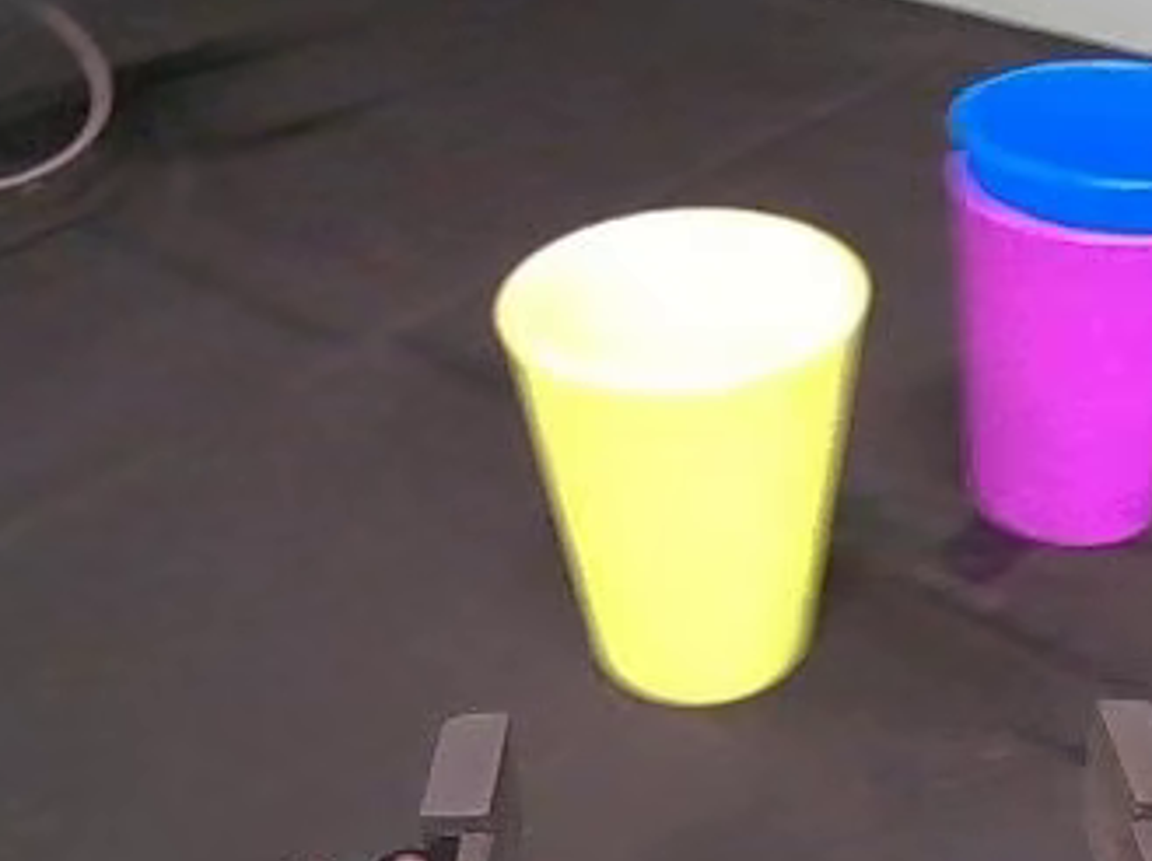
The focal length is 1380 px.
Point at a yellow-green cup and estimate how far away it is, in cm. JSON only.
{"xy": [691, 449], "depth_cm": 22.7}
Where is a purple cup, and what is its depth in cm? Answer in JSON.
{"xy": [1094, 365], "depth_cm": 26.9}
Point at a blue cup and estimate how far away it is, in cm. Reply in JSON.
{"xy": [1122, 148], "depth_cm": 29.8}
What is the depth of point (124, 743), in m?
0.271
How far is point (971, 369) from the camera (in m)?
0.297
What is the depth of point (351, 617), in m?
0.299
